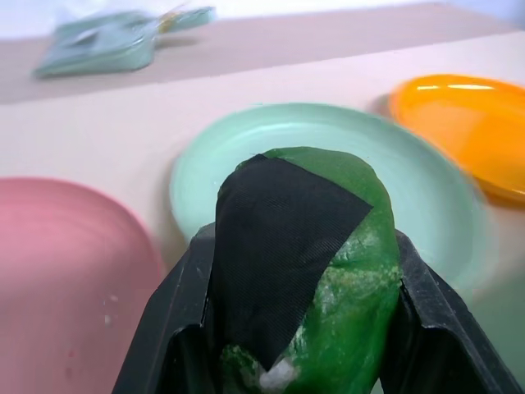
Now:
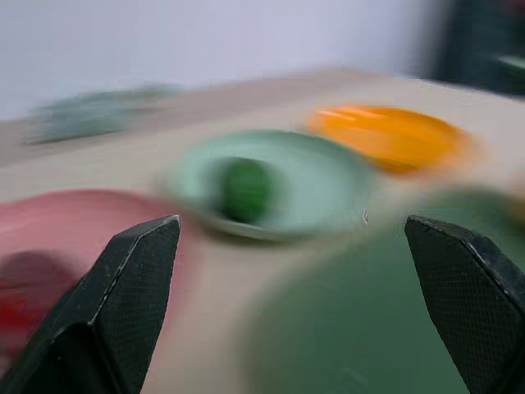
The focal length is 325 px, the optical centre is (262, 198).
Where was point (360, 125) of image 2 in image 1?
[460, 105]
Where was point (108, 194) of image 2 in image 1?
[84, 186]
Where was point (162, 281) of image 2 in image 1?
on the gripper
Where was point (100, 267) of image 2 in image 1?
on the gripper
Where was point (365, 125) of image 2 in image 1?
[467, 106]
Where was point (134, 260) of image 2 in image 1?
on the gripper
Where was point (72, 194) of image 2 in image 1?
[35, 179]
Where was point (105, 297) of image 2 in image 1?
on the gripper
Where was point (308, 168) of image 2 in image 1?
hidden
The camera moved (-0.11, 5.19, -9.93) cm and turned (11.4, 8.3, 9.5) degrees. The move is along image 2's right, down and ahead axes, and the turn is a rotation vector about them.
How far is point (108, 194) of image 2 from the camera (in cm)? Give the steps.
In image 1: (84, 186)
Lens distortion: small
Corrected for the turn = (84, 186) rotated by (-11.4, -8.3, -9.5) degrees = (18, 291)
Parallax in y = 291 − 194 = 97 px
Pixels from centre = 291 − 198 = 93 px
Depth = (focal length × move down − pixels from centre × move ahead) / parallax = (325 × 5.19 − 93 × (-9.93)) / 97 = (1686.75 − (-923.49)) / 97 = 2610.24 / 97 = 26.9 cm
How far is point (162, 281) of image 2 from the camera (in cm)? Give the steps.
In image 1: it moves with the camera, so can't triangulate
Estimated depth ≈ 8.4 cm
